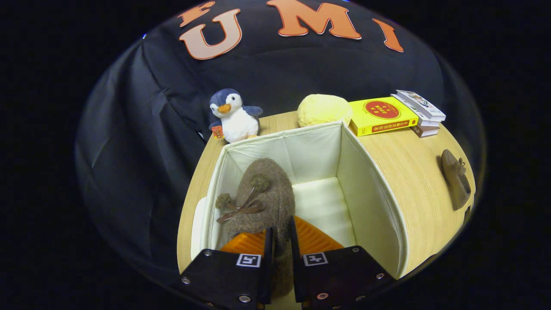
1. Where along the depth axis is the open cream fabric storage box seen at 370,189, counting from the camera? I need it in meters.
That's 0.141 m.
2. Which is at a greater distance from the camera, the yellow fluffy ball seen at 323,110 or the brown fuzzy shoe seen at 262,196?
The yellow fluffy ball is the more distant one.
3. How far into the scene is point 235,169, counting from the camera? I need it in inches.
I'd say 9.2 in.
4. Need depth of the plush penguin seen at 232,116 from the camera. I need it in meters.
Close to 0.394 m.
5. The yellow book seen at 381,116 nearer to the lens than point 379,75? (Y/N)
Y.
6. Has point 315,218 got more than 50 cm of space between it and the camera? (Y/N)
N.
